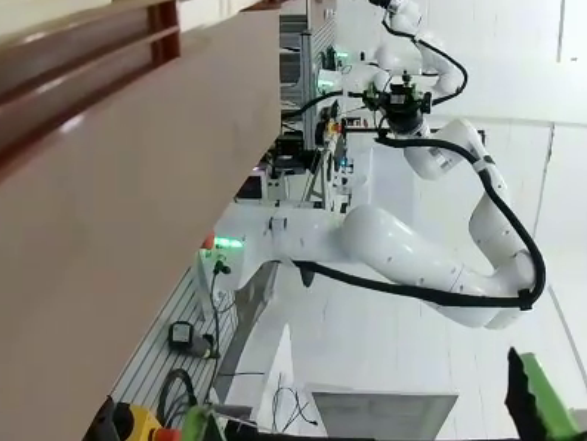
From the camera's point of view, is the spot at pixel [432, 159] or the spot at pixel [586, 108] farther away?
spot at pixel [586, 108]
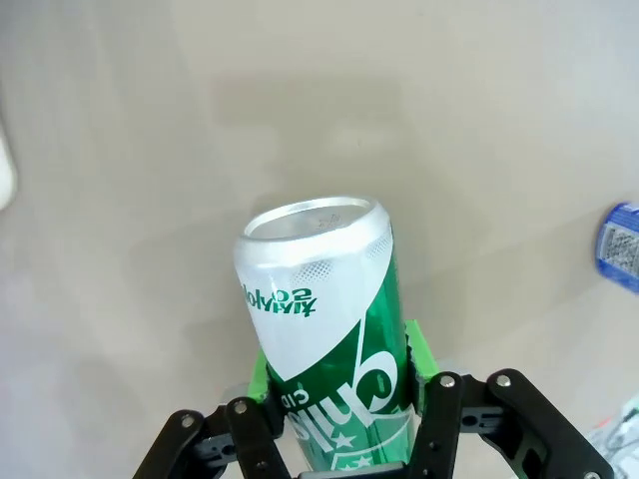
From the camera's point of view, is the spot at pixel [264, 385] or the spot at pixel [445, 439] farther away?
spot at pixel [264, 385]
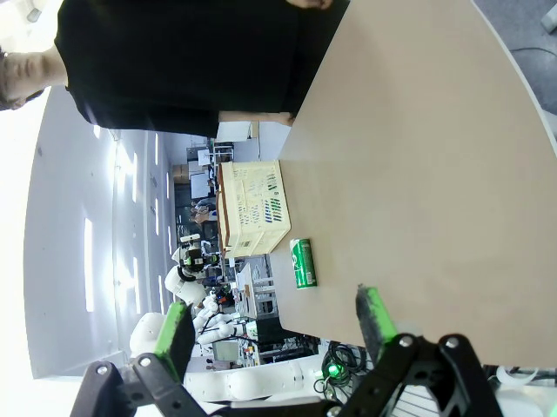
From the camera's point of view, is the spot at pixel [318, 277] or the spot at pixel [526, 122] farther away?
spot at pixel [318, 277]
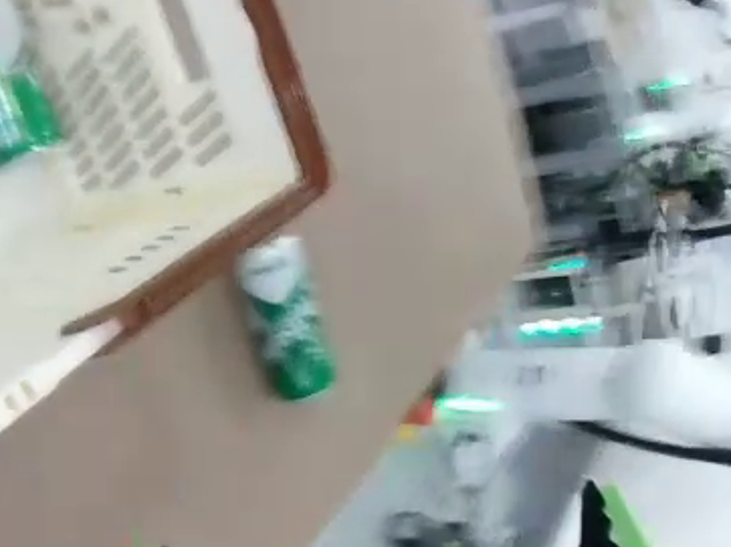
From the camera's point of view, is the spot at pixel [604, 418] or the spot at pixel [273, 85] farther away?
spot at pixel [604, 418]
